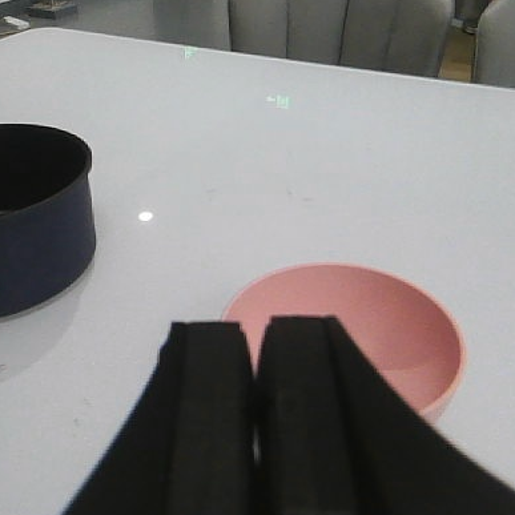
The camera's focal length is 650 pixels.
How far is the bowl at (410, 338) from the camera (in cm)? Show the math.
Actual size ≈ 13.2 cm
Opposite edges: (240, 293), (463, 365)
Apparent size = √((463 − 240)² + (365 − 293)²) = 234 px
Distance from the camera = focal length × actual size / apparent size = 650 × 13.2 / 234 = 36.7 cm
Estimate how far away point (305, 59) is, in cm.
148.6
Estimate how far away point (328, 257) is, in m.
0.536
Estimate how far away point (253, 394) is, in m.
0.096
